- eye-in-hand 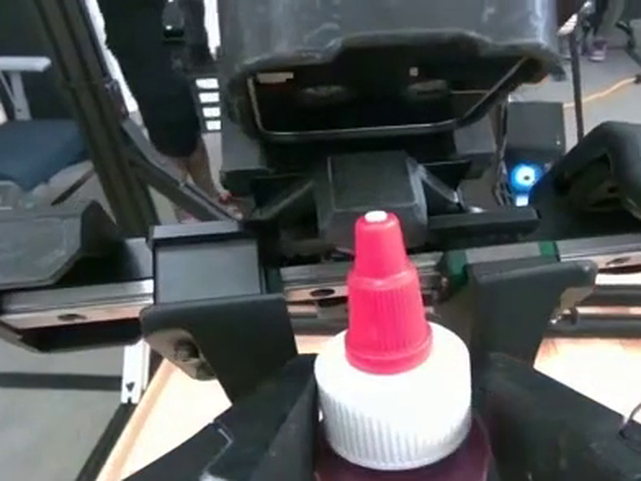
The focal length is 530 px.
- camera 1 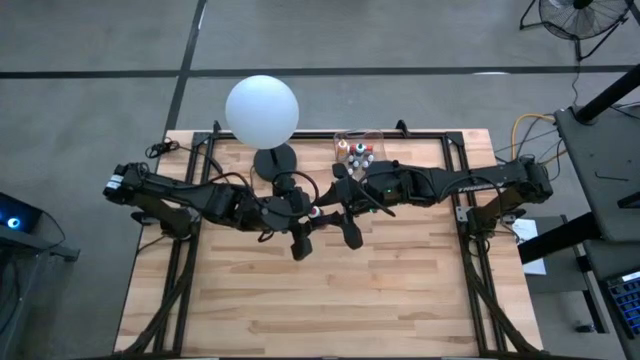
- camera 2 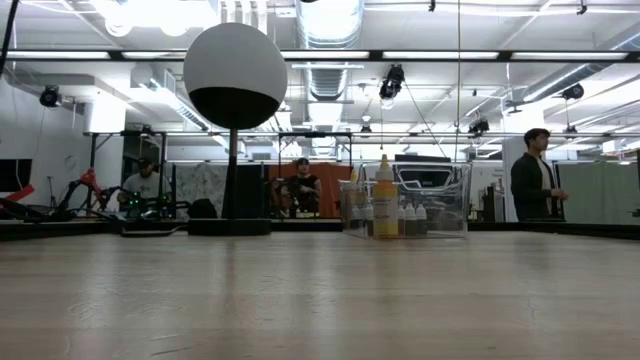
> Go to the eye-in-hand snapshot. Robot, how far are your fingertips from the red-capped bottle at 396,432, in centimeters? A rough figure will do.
3
